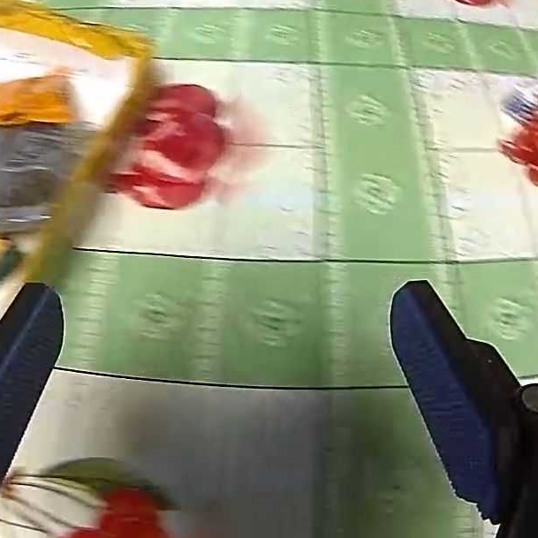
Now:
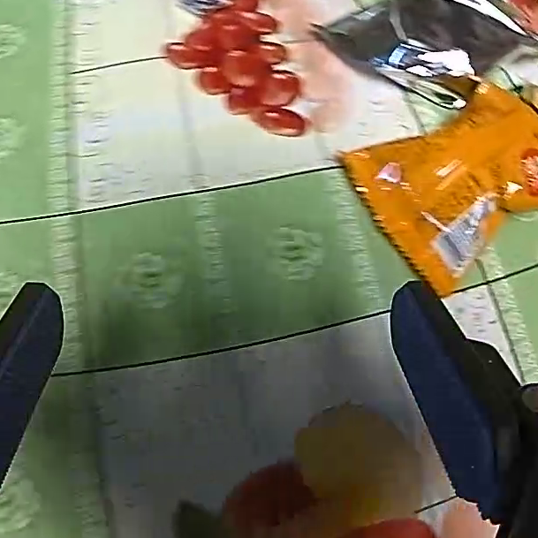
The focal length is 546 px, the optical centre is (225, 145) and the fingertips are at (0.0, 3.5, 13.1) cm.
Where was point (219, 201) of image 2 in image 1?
out of view
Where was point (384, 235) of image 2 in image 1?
out of view
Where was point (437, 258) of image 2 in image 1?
out of view
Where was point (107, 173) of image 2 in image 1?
[472, 235]
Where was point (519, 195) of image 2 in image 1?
out of view
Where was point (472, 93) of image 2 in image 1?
out of view
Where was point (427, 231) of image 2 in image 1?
out of view
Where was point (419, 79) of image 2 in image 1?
out of view
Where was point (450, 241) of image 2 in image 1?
out of view
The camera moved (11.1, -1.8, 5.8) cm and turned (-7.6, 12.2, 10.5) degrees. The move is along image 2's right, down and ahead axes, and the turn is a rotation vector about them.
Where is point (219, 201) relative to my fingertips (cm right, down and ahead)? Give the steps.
In image 1: out of view, so can't triangulate
Depth ≈ 19.4 cm
Right of the camera = (x - centre x) * depth / focal length = (219 - 225) * 19.4 / 546 = -0.2 cm
Down from the camera = (y - centre y) * depth / focal length = (201 - 145) * 19.4 / 546 = 2.0 cm
Offset = (right, down, depth) - fingertips = (-0.2, 2.0, 19.4) - (0.0, 3.5, 13.1) = (-0.2, -1.5, 6.3) cm
Between the fingers? no
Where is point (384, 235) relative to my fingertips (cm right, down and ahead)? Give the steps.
In image 1: out of view, so can't triangulate
Depth ≈ 18.8 cm
Right of the camera ≈ 5.7 cm
Down from the camera ≈ 3.2 cm
Offset = (right, down, depth) - fingertips = (5.7, 3.2, 18.8) - (0.0, 3.5, 13.1) = (5.7, -0.3, 5.7) cm
Between the fingers? no
